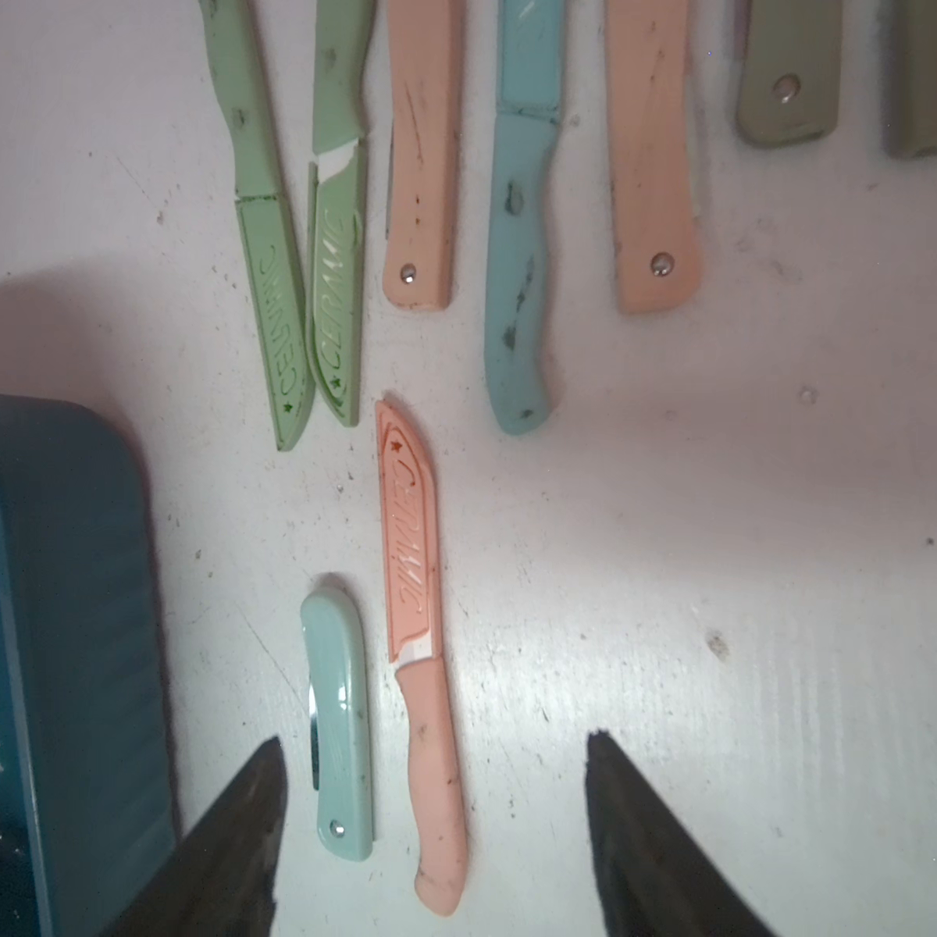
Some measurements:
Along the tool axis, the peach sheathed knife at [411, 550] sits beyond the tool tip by 9.2 centimetres.
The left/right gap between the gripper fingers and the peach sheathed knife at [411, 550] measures 1.4 centimetres to the left.
